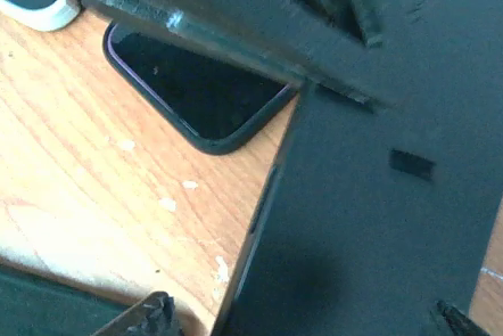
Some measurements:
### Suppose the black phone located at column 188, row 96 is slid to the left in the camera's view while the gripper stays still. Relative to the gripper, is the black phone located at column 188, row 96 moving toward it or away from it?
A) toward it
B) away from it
B) away from it

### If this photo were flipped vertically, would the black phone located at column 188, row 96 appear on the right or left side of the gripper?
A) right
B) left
B) left

